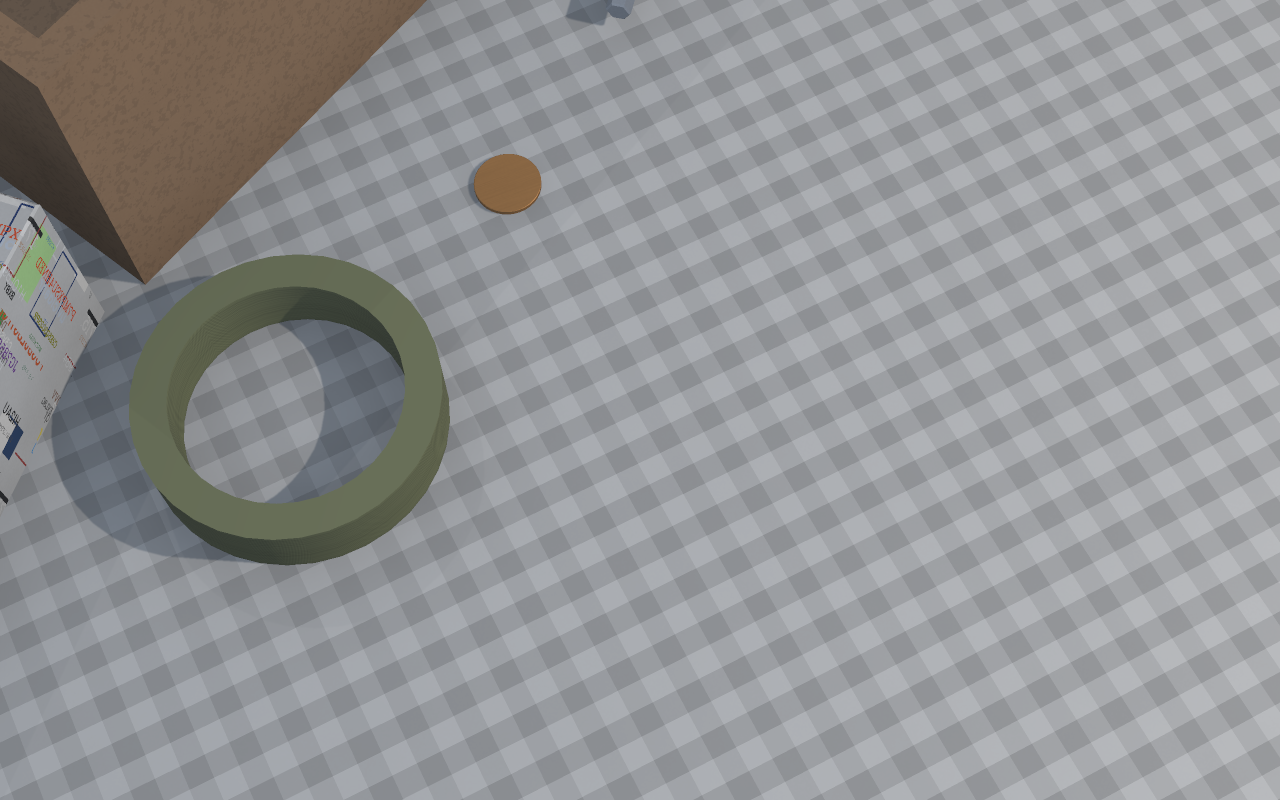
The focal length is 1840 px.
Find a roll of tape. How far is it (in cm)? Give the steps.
Location: (249, 311)
Edges: (135, 448), (442, 372)
Apparent span = √((442 - 135)² + (448 - 372)²) = 316 px
True span ≈ 9.9 cm
Distance = focal length × true span / apparent span = 1840 × 9.9 / 316 = 57.6 cm
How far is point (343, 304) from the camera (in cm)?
60.6
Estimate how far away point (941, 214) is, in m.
0.638
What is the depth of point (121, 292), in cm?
62.8
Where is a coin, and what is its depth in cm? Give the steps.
Location: (507, 184)
Edges: (474, 184), (541, 184)
Apparent span = 541 - 474 = 67 px
True span ≈ 2.3 cm
Distance = focal length × true span / apparent span = 1840 × 2.3 / 67 = 63.2 cm
